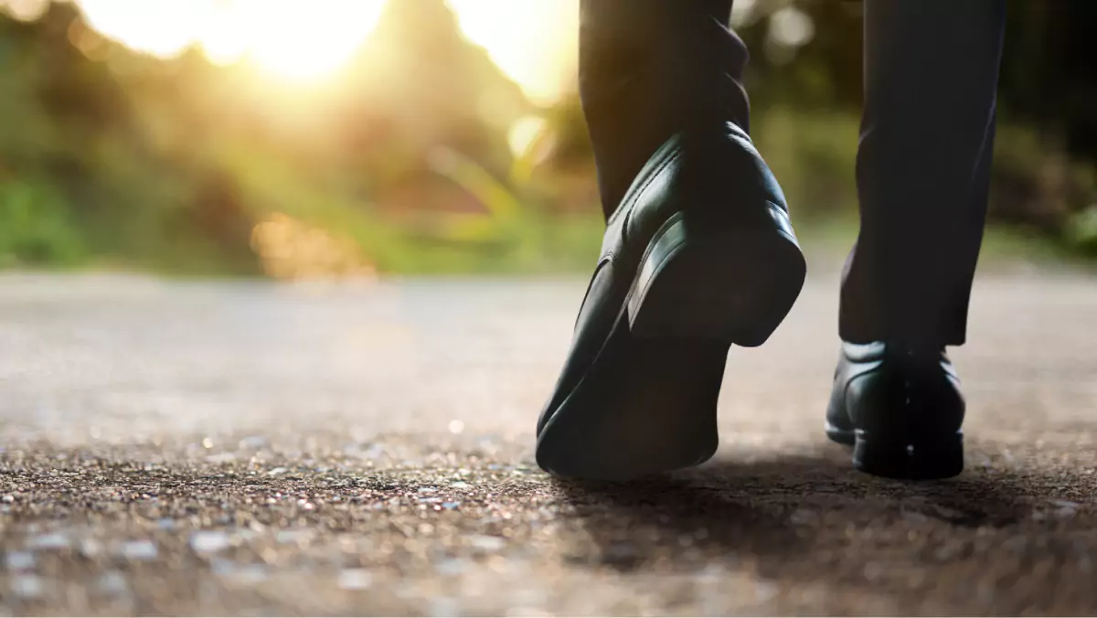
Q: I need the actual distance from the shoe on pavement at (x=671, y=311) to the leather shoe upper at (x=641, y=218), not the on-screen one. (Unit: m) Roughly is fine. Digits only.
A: 0.07
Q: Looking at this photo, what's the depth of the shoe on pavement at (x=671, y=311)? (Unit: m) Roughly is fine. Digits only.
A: 0.78
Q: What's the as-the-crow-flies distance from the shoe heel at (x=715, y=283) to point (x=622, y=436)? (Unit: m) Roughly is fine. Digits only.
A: 0.12
